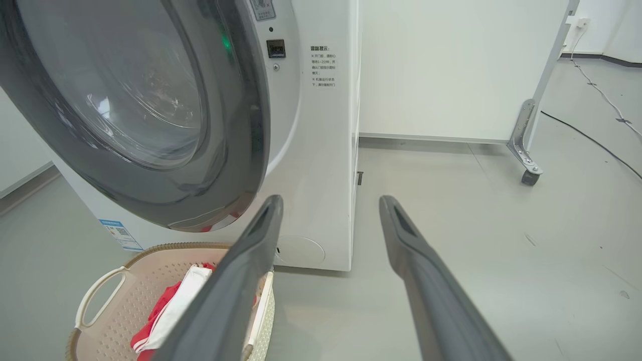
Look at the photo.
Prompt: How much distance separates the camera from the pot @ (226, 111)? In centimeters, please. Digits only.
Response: No pot in view.

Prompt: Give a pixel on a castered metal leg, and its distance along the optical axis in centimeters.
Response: (524, 151), 83.2 cm

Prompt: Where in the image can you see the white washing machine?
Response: (321, 151)

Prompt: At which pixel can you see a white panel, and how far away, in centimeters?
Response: (451, 75), 77.5 cm

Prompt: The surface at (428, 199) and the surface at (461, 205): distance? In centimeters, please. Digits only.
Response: 9.3

